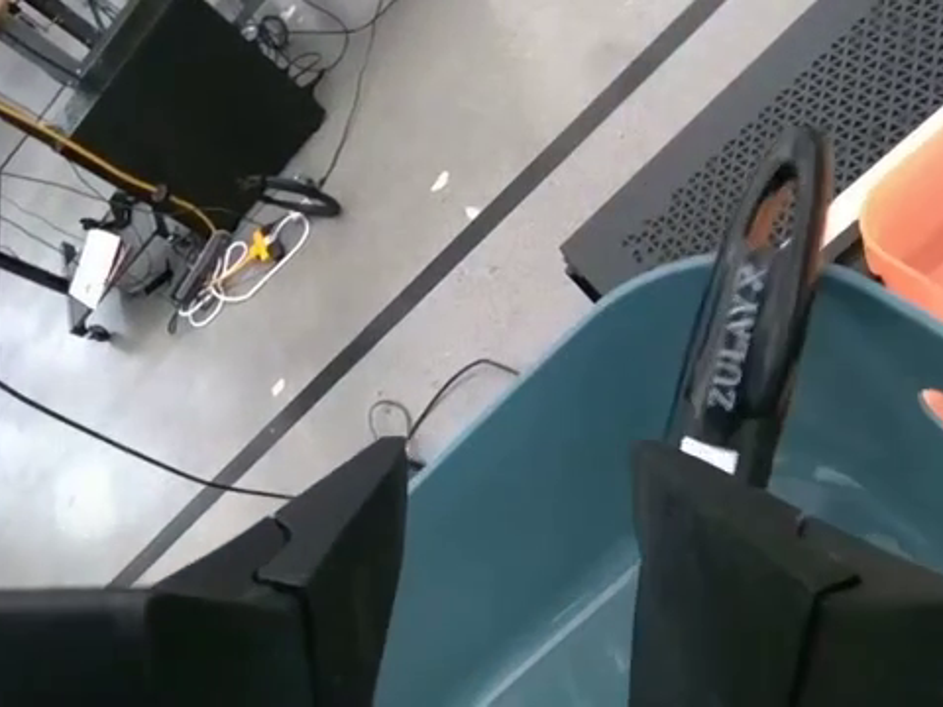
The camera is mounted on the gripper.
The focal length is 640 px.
Tell me the along-axis distance from the gripper's tips to the teal bin at column 511, row 615. No need to be exact. Reply in plain English. 10 centimeters forward.
